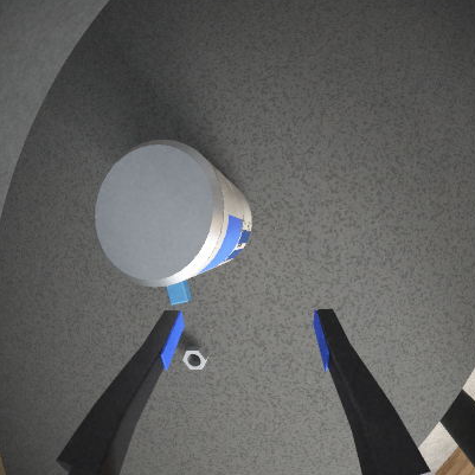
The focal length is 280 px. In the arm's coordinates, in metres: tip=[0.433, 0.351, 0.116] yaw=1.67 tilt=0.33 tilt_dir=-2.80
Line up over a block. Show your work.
Block: at (179, 293)
Where the gripper would land: (261, 290)
Error right in the picture ~ -0.068 m
Error up in the picture ~ -0.001 m
Picture right, in the arm's axes = (cos(yaw), sin(yaw)) = (cos(1.67), sin(1.67)) = (-0.099, 0.995)
Picture up, in the arm's axes = (-sin(yaw), cos(yaw)) = (-0.995, -0.099)
Move = error right * picture right + error up * picture up = -0.068 * (-0.099, 0.995) + (-0.001) * (-0.995, -0.099) = (0.008, -0.068) m
Goal = tip + move = (0.433, 0.351) + (0.008, -0.068) = (0.441, 0.283) m
Distance to move = sqrt(0.008**2 + (-0.068)**2) = 0.068 m
Already lined up (within 0.02 m)? 0.068 >= 0.02, so no
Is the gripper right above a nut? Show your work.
Nut: at (192, 361)
Where the gripper would land: (261, 290)
Error right in the picture ~ -0.065 m
Error up in the picture ~ -0.069 m
Picture right, in the arm's axes = (cos(yaw), sin(yaw)) = (cos(1.67), sin(1.67)) = (-0.099, 0.995)
Picture up, in the arm's axes = (-sin(yaw), cos(yaw)) = (-0.995, -0.099)
Move = error right * picture right + error up * picture up = -0.065 * (-0.099, 0.995) + (-0.069) * (-0.995, -0.099) = (0.075, -0.058) m
Goal = tip + move = (0.433, 0.351) + (0.075, -0.058) = (0.508, 0.293) m
Distance to move = sqrt(0.075**2 + (-0.058)**2) = 0.095 m
Lined up (within 0.02 m)? 0.095 >= 0.02, so no
